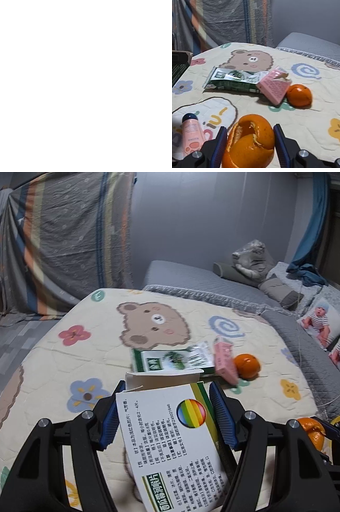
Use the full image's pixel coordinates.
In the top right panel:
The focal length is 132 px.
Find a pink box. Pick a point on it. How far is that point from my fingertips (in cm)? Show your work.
Where the fingertips would meet: pixel (250, 133), depth ≈ 12.9 cm
Pink box: pixel (274, 88), depth ≈ 29.1 cm
Ahead = object depth − fingertip depth = 29.1 − 12.9 = 16.2 cm
Right of the fingertips ≈ 5.3 cm
Down from the fingertips ≈ -5.6 cm
Distance = √(ahead² + right² + down²) = √(16.2² + 5.3² + (-5.6)²) = 17.9 cm
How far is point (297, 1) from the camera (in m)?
1.418
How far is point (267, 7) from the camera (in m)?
1.302
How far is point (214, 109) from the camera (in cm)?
28.3
